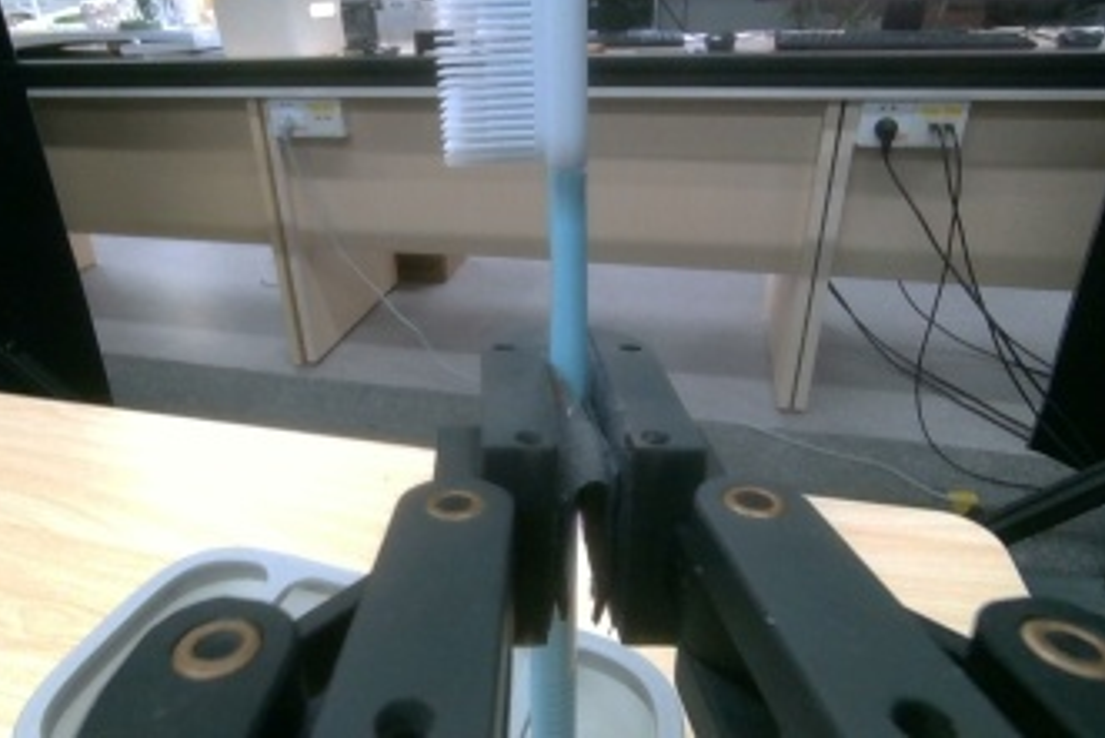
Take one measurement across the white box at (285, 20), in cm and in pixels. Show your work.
True size: about 24.9 cm
Edges: (218, 20), (338, 20)
Size in the image = 338 - 218 = 120 px
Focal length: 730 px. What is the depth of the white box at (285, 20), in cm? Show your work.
Depth = focal length * true size / size in the image = 730 * 24.9 / 120 = 151.5 cm
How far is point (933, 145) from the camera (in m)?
1.232
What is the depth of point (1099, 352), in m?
1.051
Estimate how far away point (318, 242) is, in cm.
168.4
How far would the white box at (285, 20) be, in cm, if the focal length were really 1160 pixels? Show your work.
Depth = focal length * true size / size in the image = 1160 * 24.9 / 120 = 240.7 cm
